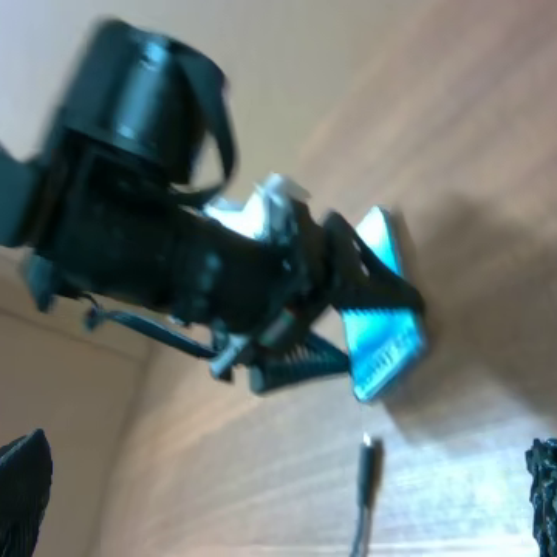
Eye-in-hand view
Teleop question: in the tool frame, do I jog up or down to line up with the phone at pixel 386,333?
Down
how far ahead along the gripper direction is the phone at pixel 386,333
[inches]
8.0 in
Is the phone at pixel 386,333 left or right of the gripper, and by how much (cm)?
Right 5.7 cm
